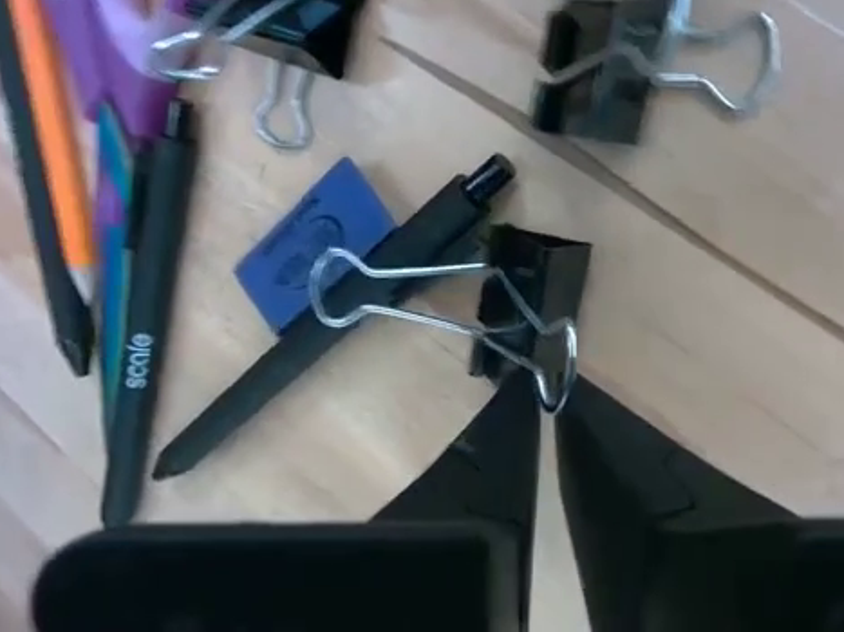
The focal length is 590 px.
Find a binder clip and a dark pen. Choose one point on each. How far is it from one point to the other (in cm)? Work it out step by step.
Binder clip: pixel (618, 33), depth: about 10.0 cm
Dark pen: pixel (422, 244), depth: about 12.7 cm
Gap in the image plane: about 5.0 cm
Depth gap = 12.7 - 10.0 = 2.7 cm
Total distance = sqrt(gap in the image plane^2 + depth gap^2) = sqrt(5.0^2 + 2.7^2) = 5.7 cm
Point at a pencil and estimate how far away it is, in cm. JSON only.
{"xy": [31, 33], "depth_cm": 16.0}
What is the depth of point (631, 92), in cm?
10.3
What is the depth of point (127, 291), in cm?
16.1
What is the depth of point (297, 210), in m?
0.14
